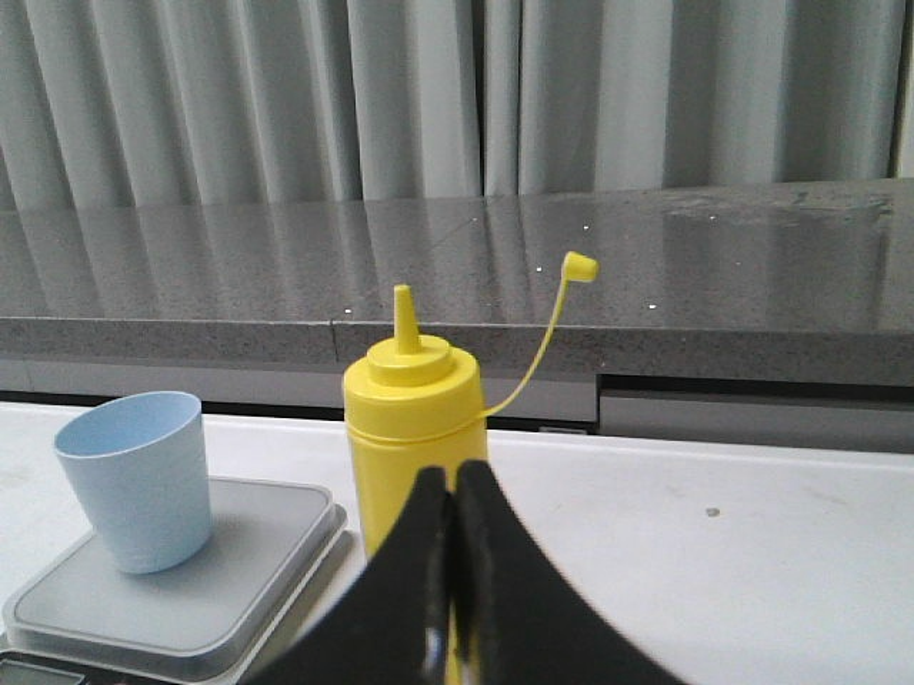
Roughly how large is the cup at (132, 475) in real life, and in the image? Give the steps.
Actual size ~ 10.2 cm
Opposite edges: (125, 398), (141, 572)
Apparent size = sqrt((141 - 125)**2 + (572 - 398)**2) = 175 px
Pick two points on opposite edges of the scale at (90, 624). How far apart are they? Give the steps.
Actual size ~ 16.6 cm
Opposite edges: (32, 581), (326, 581)
Apparent size = 326 - 32 = 294 px
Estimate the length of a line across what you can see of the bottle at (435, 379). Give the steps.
Actual size ~ 6.0 cm
Opposite edges: (377, 344), (492, 413)
Apparent size = sqrt((492 - 377)**2 + (413 - 344)**2) = 134 px
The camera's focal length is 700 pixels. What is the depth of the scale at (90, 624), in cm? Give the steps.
Distance from the camera = focal length * actual size / apparent size = 700 * 16.6 / 294 = 39.5 cm
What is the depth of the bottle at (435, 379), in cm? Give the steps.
Distance from the camera = focal length * actual size / apparent size = 700 * 6.0 / 134 = 31.3 cm
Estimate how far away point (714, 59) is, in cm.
107.9
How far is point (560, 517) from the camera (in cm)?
47.9
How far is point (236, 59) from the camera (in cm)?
126.9
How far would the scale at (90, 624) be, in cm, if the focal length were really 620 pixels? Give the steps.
Distance from the camera = focal length * actual size / apparent size = 620 * 16.6 / 294 = 35.0 cm
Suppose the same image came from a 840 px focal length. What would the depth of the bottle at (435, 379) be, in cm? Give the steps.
Distance from the camera = focal length * actual size / apparent size = 840 * 6.0 / 134 = 37.6 cm
